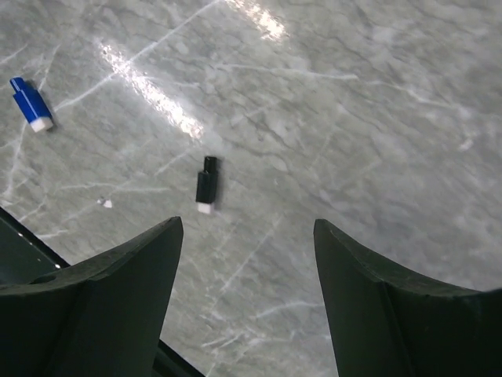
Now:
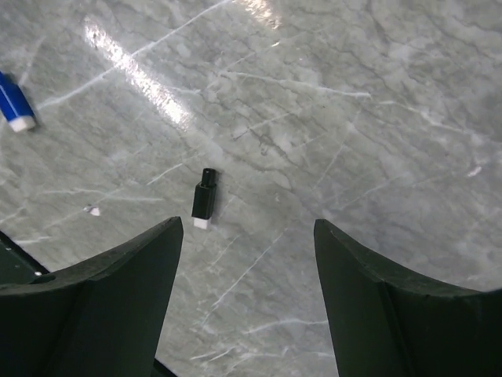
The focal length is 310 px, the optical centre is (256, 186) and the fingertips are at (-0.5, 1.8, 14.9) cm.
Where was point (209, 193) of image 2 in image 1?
[211, 180]
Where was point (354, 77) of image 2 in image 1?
[341, 61]
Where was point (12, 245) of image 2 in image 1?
[34, 239]
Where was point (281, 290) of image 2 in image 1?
[284, 272]
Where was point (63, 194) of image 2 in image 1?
[78, 188]
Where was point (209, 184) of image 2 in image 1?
[211, 171]
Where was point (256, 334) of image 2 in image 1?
[263, 319]
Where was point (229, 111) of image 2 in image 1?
[226, 101]
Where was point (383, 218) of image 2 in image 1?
[379, 196]
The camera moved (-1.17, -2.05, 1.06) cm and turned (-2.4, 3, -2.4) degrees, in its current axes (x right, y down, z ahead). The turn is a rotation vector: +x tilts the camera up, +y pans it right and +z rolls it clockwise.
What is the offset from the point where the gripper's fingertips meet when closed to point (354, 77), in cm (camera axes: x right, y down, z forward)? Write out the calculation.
Same point in image 1: (341, 61)
Lens distortion: small
Without the rotation = (341, 61) rotated by (2.4, -3, 2.4) degrees = (331, 51)
Parallax in y = 51 - 77 = -26 px
Pixels from centre = 51 - 186 = -135 px
Depth = (focal length × move down - pixels from centre × move ahead) / parallax = (310 × (-2.05) - (-135) × 1.06) / (-26) = (-635.5 - (-143.1)) / (-26) = -492.4 / (-26) = 18.9 cm
Right of the camera = (x - centre x) × depth / focal length = (354 - 256) × 18.9 / 310 = 6.0 cm
Down from the camera = (y - centre y) × depth / focal length = (77 - 186) × 18.9 / 310 = -6.6 cm
Offset = (right, down, depth) - fingertips = (6.0, -6.6, 18.9) - (-0.5, 1.8, 14.9) = (6.5, -8.4, 4.0) cm
Between the fingers? no
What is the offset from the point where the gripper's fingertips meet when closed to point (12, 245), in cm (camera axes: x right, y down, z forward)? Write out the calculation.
Same point in image 1: (34, 239)
Lens distortion: small
Without the rotation = (34, 239) rotated by (2.4, -3, 2.4) degrees = (8, 218)
Parallax in y = 218 - 245 = -27 px
Pixels from centre = 218 - 186 = 32 px
Depth = (focal length × move down - pixels from centre × move ahead) / parallax = (310 × (-2.05) - 32 × 1.06) / (-27) = (-635.5 - 33.92) / (-27) = -669.42 / (-27) = 24.8 cm
Right of the camera ≈ -19.8 cm
Down from the camera ≈ 4.8 cm
Offset = (right, down, depth) - fingertips = (-19.8, 4.8, 24.8) - (-0.5, 1.8, 14.9) = (-19.3, 3.0, 9.9) cm
Between the fingers? no
